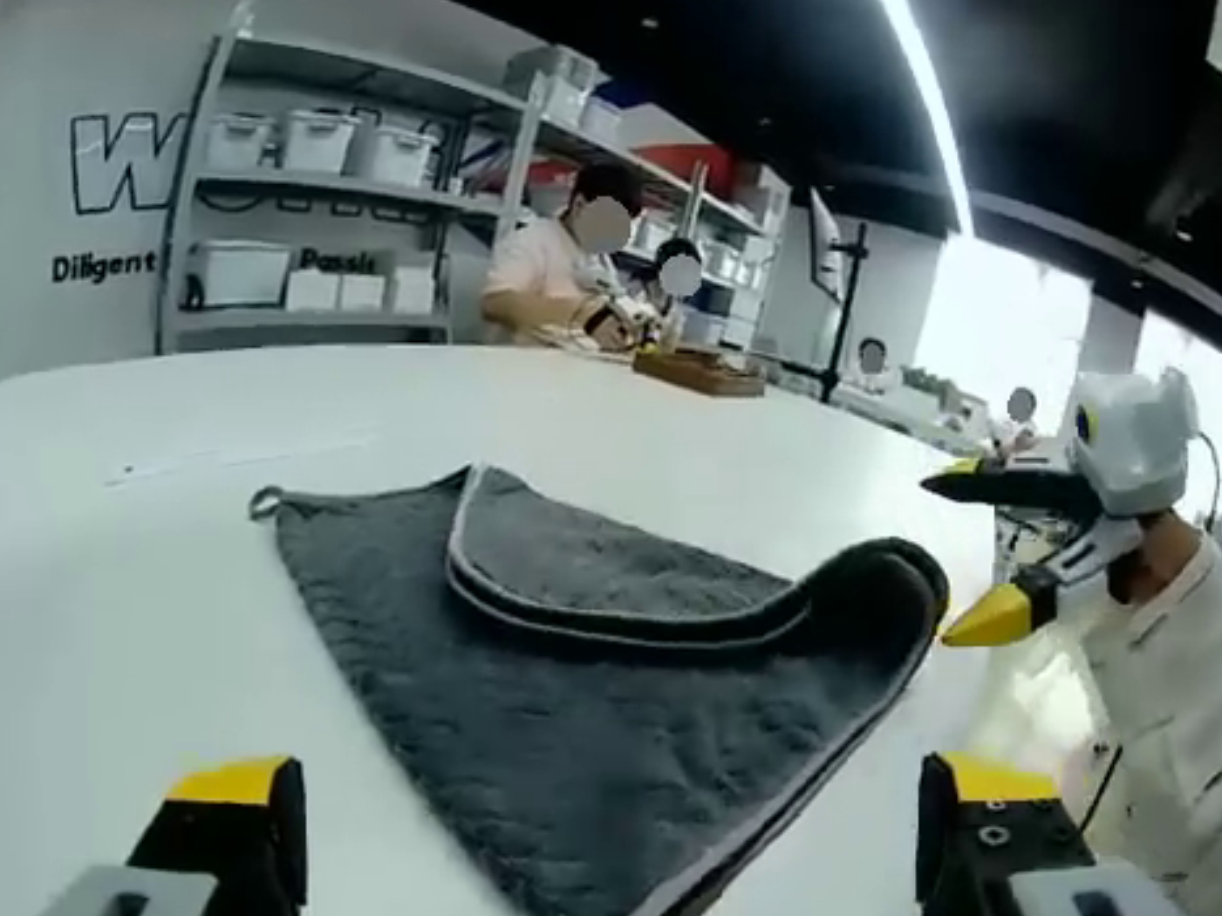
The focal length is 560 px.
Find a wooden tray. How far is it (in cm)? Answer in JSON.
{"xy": [692, 370], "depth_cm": 136.8}
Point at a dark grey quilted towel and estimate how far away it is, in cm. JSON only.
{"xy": [611, 702], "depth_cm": 25.9}
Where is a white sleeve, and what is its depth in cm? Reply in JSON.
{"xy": [519, 260], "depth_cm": 158.7}
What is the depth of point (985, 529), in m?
0.790
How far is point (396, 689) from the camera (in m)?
0.232
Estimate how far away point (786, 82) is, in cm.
311.7
